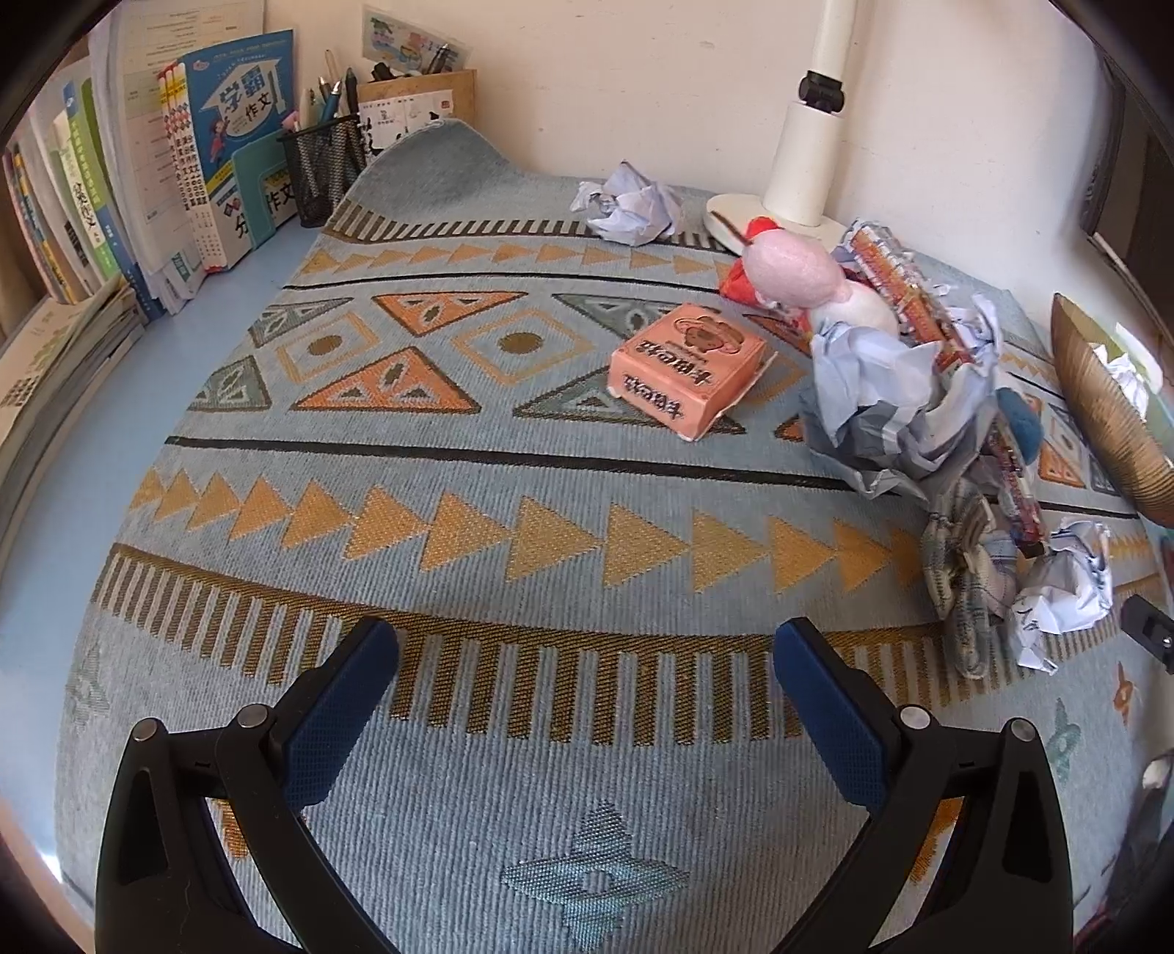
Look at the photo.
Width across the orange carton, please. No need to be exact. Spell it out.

five centimetres

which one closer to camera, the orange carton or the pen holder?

the orange carton

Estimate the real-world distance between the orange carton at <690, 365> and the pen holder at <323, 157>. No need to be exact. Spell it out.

thirty-six centimetres

